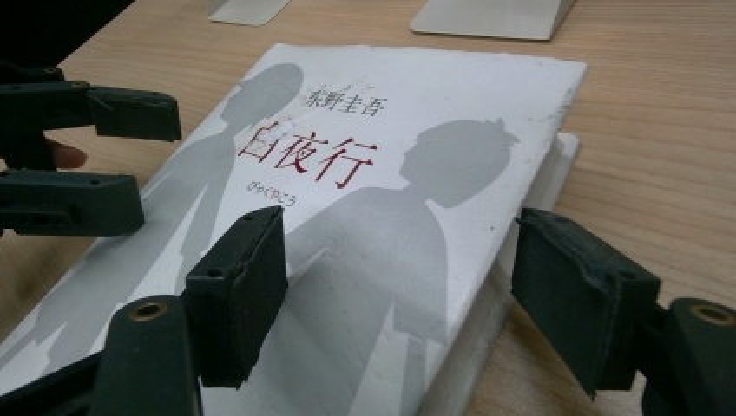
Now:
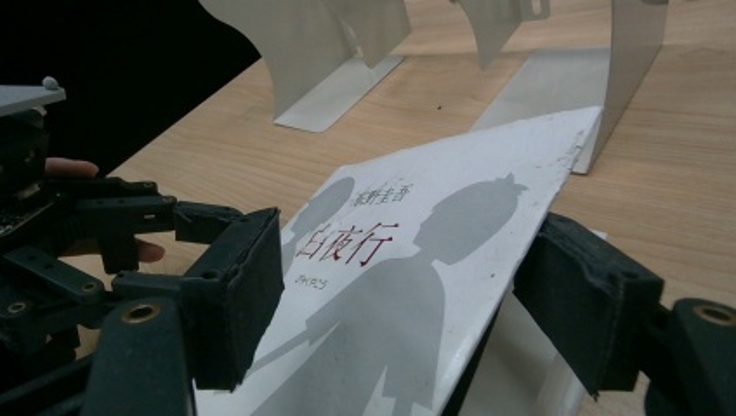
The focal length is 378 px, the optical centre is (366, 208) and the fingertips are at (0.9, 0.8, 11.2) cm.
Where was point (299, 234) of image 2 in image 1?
[234, 126]
